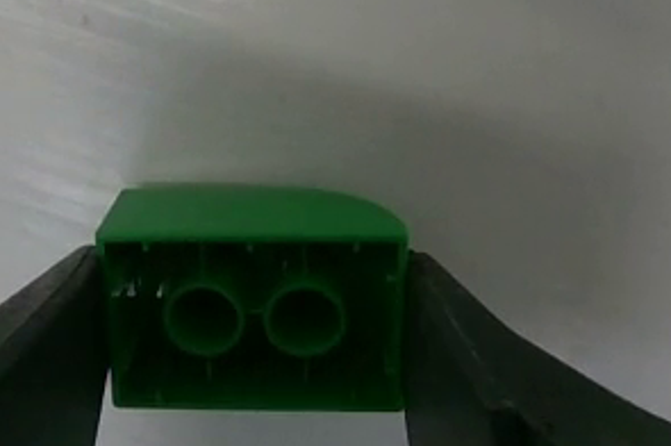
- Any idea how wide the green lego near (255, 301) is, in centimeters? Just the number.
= 4.6
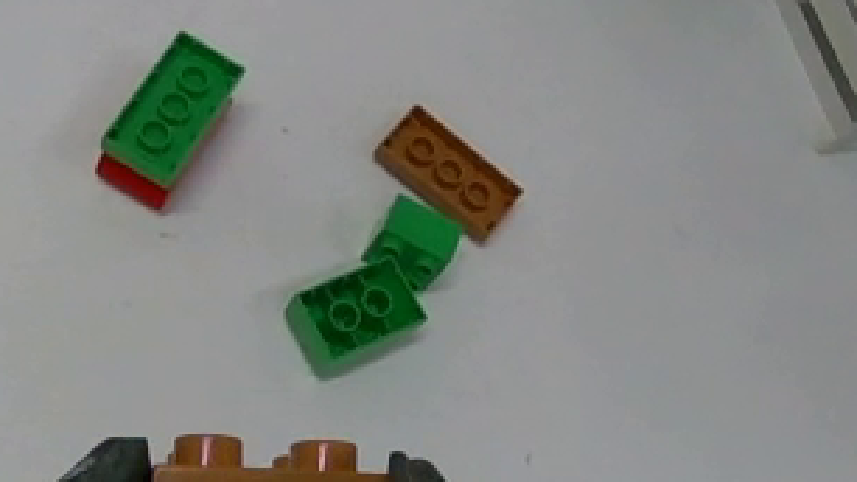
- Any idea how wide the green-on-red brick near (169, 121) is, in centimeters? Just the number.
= 3.2
